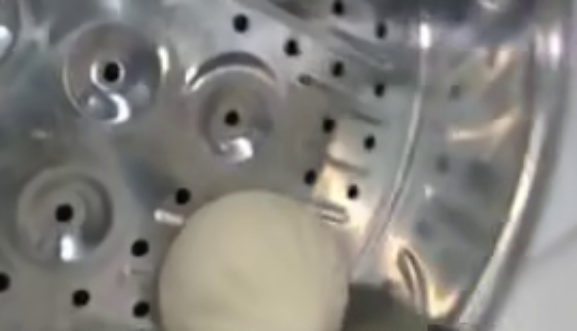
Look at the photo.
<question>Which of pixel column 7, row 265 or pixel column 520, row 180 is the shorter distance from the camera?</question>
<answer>pixel column 7, row 265</answer>
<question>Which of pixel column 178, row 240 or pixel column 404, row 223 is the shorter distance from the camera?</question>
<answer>pixel column 178, row 240</answer>
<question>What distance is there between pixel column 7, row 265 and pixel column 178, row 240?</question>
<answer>roughly 58 mm</answer>
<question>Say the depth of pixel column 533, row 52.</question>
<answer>roughly 270 mm</answer>
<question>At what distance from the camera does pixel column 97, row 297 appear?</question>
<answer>roughly 250 mm</answer>
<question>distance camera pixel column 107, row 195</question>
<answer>roughly 247 mm</answer>
